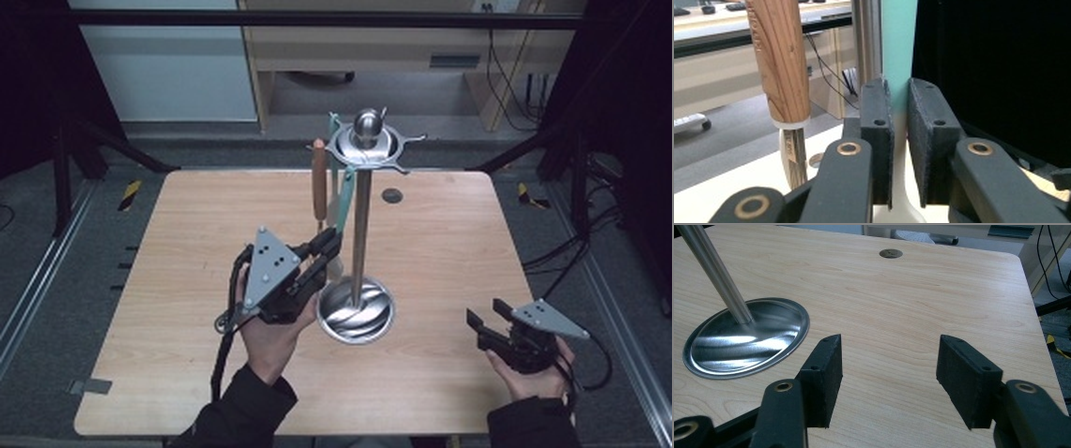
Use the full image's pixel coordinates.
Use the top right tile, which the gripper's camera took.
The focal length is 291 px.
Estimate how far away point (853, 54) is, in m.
1.772
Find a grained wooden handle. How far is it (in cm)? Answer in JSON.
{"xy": [774, 27], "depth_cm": 10.8}
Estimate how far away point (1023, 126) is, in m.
1.171
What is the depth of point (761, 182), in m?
0.497
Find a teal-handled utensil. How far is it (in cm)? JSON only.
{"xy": [899, 7], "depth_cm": 9.4}
